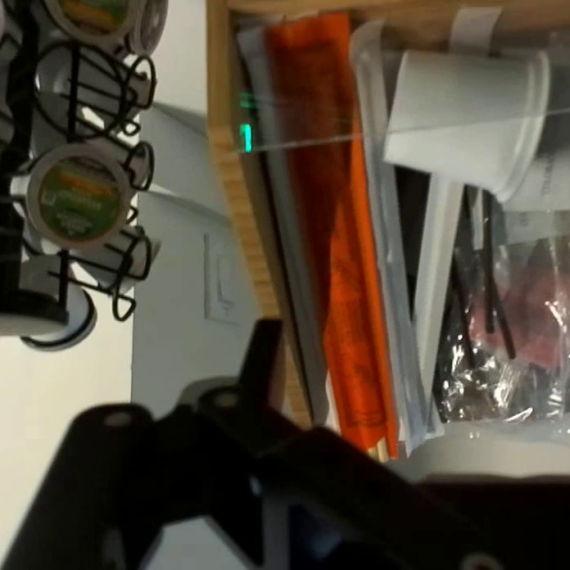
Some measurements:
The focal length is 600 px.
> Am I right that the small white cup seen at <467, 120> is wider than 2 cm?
yep
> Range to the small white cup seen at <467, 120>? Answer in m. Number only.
0.183
